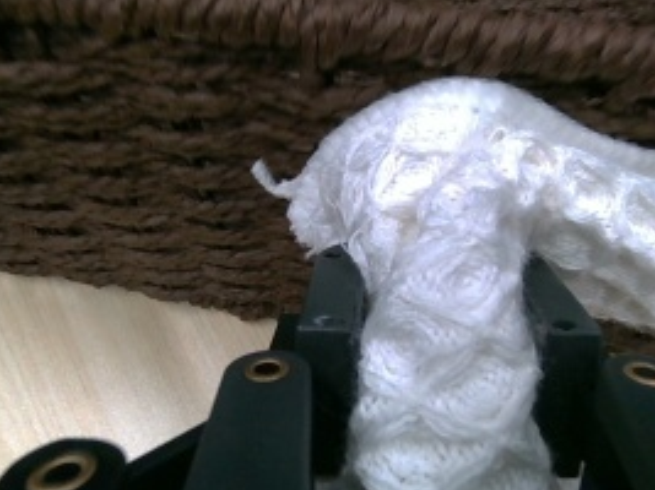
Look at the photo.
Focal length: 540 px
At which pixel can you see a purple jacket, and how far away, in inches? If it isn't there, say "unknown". unknown
